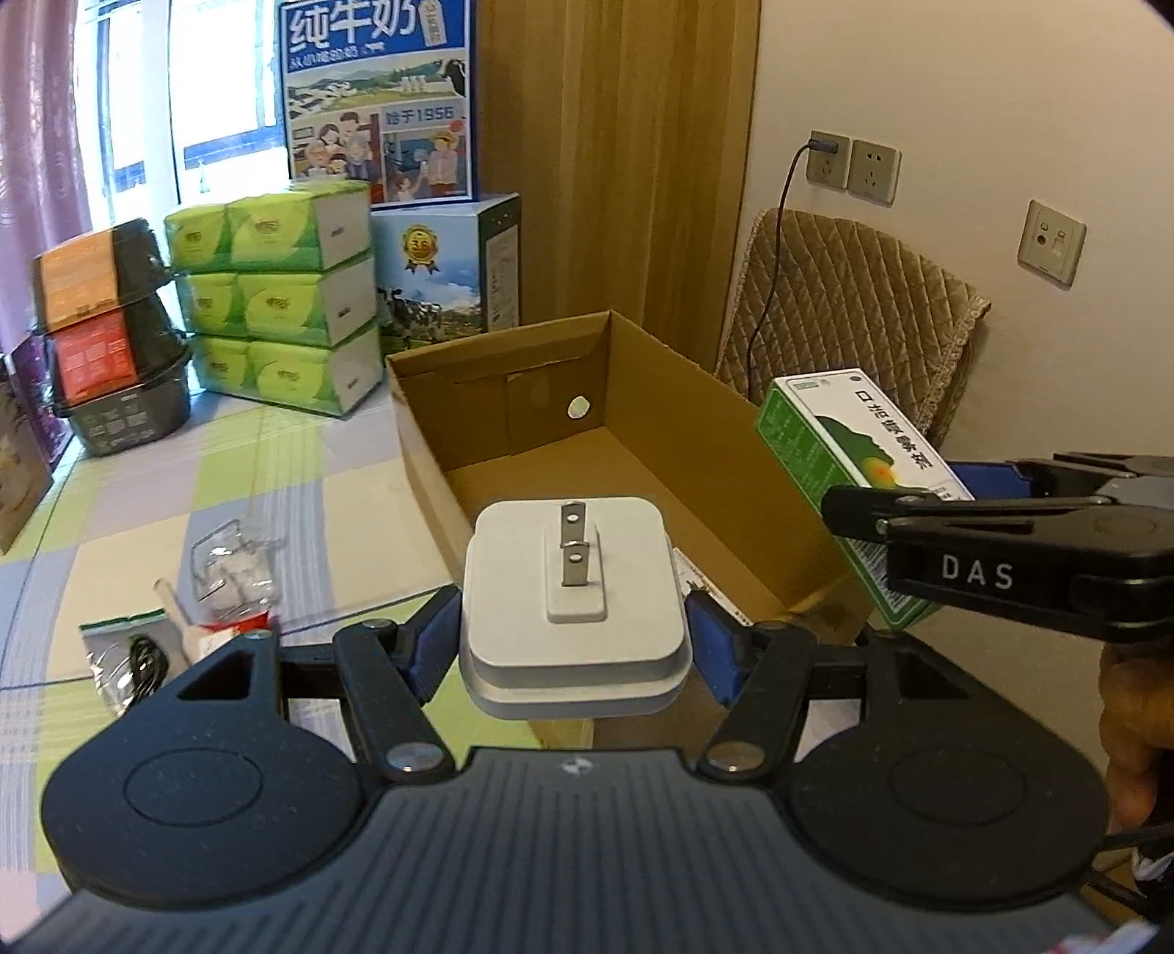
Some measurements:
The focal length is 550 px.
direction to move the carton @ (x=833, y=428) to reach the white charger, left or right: left
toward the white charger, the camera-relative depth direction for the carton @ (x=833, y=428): closer
